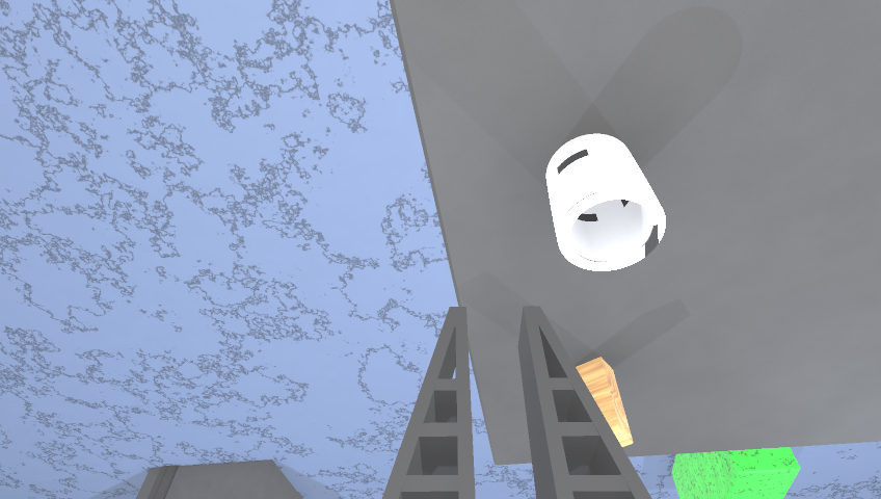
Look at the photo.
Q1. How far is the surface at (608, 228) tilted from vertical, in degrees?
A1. 2

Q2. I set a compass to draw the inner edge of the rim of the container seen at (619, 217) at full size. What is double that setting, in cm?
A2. 3

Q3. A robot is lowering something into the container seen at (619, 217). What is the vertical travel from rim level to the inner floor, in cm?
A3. 4

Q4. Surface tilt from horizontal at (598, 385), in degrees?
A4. 90

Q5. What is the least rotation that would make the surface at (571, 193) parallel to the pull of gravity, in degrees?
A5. 1

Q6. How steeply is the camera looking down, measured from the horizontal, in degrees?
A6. 49

